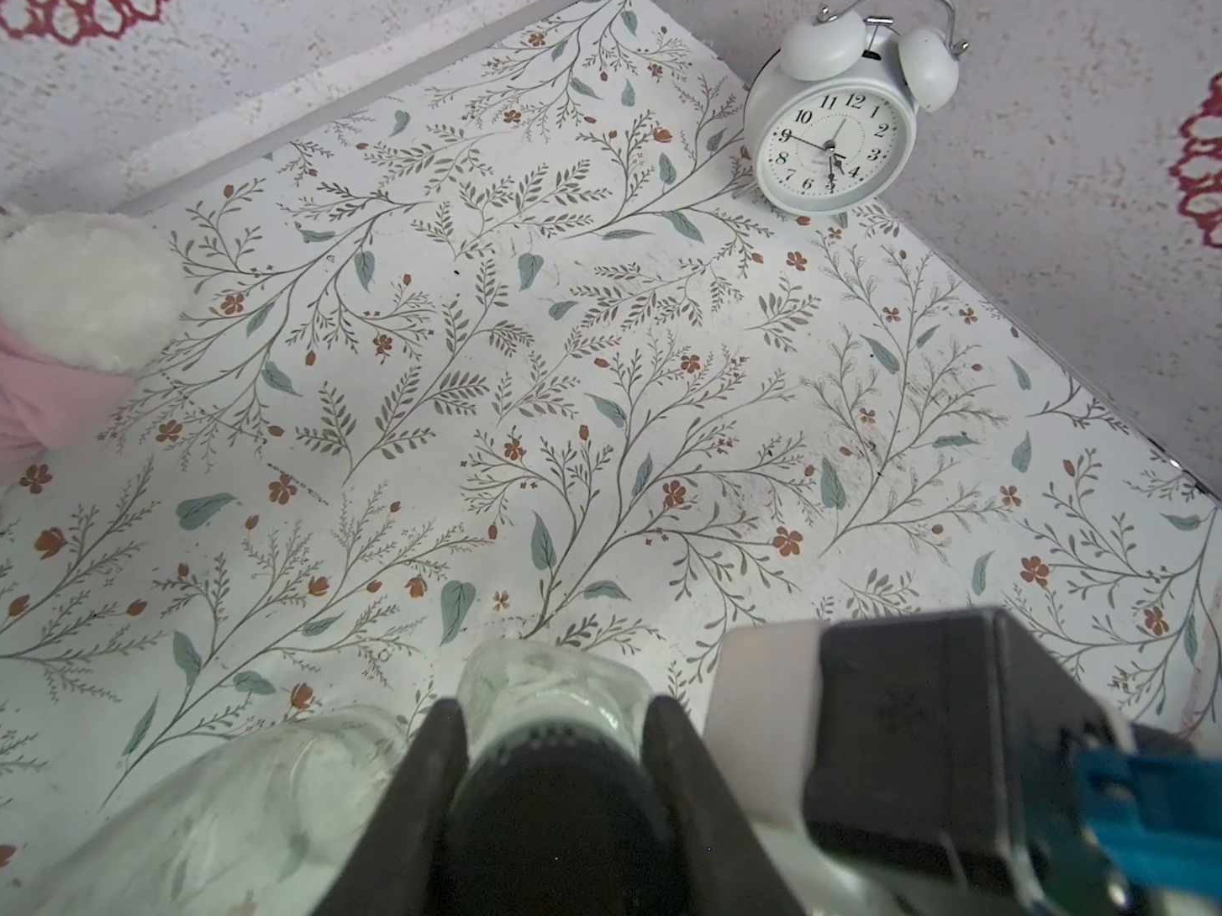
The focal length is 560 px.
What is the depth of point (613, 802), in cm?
7.3
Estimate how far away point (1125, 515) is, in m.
0.371
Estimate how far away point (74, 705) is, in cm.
28.5
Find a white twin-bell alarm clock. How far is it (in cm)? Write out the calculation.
Pixel: (840, 91)
Endpoints: (780, 46), (914, 137)
Size in pixels = sqrt((914 - 780)^2 + (137 - 46)^2) = 162 px
Actual size: about 10.4 cm
Depth = focal length * actual size / size in pixels = 560 * 10.4 / 162 = 36.0 cm
